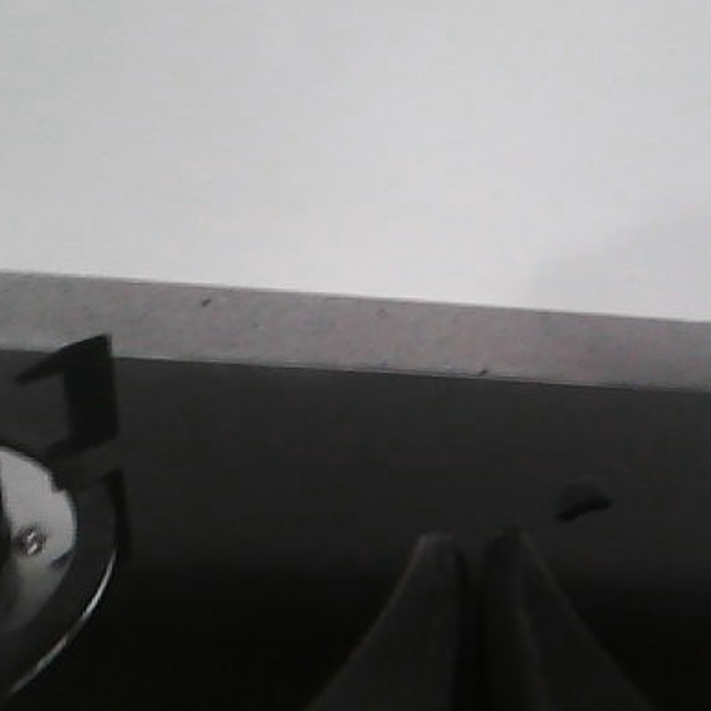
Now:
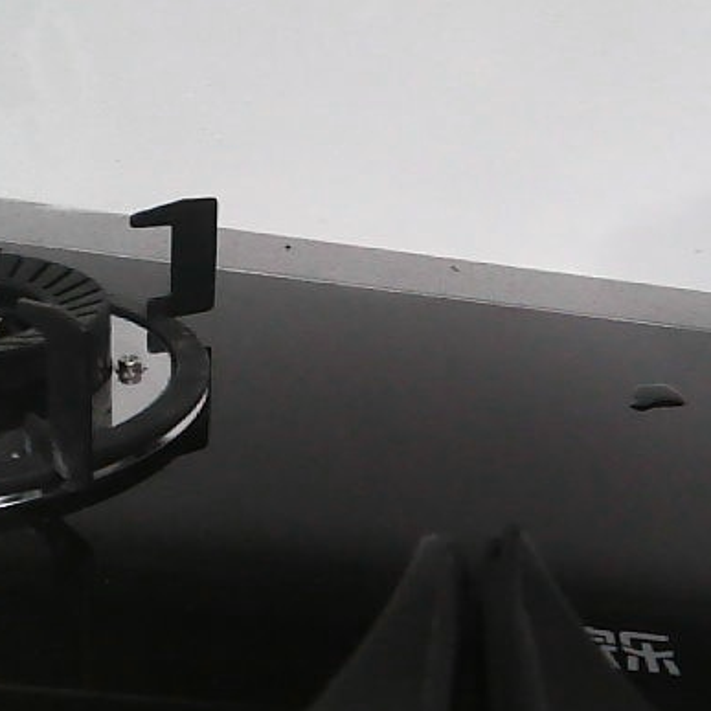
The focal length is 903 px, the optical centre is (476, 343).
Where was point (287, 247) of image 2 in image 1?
[204, 302]
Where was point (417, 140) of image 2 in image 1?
[336, 184]
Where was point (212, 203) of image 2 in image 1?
[102, 341]
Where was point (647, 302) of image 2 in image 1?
[581, 341]
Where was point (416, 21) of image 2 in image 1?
[324, 62]
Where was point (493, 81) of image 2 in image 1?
[411, 121]
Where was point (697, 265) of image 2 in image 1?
[632, 292]
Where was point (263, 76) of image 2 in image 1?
[163, 127]
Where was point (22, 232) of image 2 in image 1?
out of view
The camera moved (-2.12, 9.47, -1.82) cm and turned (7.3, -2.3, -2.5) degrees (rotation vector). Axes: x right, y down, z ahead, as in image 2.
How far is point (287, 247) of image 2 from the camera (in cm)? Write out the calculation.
Same point in image 1: (204, 302)
Lens distortion: small
Corrected for the turn = (204, 302) rotated by (-7.3, 2.3, 2.5) degrees = (242, 406)
Parallax in y = 406 - 247 = 159 px
Pixels from centre = 406 - 343 = 63 px
Depth = (focal length × move down - pixels from centre × move ahead) / parallax = (903 × 9.47 - 63 × (-1.82)) / 159 = (8551.41 - (-114.66)) / 159 = 8666.07 / 159 = 54.5 cm
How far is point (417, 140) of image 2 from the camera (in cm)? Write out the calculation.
Same point in image 1: (336, 184)
Lens distortion: small
Corrected for the turn = (336, 184) rotated by (-7.3, 2.3, 2.5) degrees = (379, 296)
Parallax in y = 296 - 140 = 156 px
Pixels from centre = 296 - 343 = -47 px
Depth = (focal length × move down - pixels from centre × move ahead) / parallax = (903 × 9.47 - (-47) × (-1.82)) / 156 = (8551.41 - 85.54) / 156 = 8465.87 / 156 = 54.3 cm
